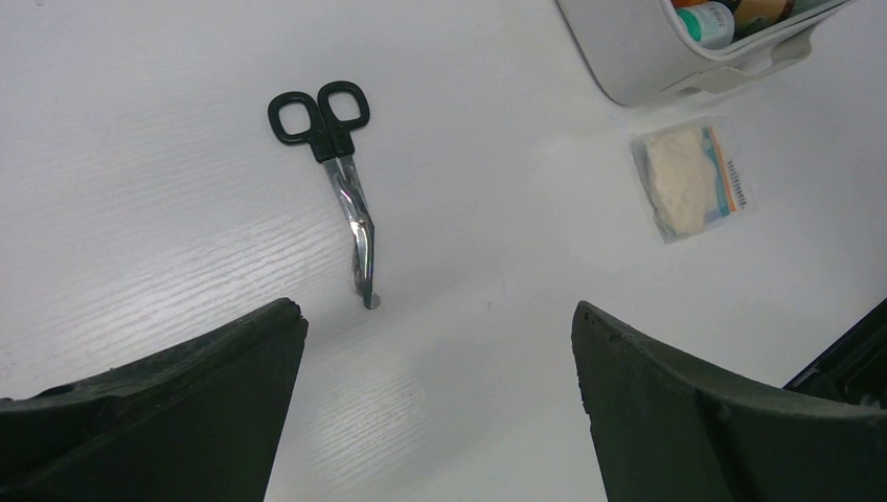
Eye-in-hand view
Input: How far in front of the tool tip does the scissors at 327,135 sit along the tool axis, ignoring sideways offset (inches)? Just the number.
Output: 6.2
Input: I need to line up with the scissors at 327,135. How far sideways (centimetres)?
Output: left: 7.4
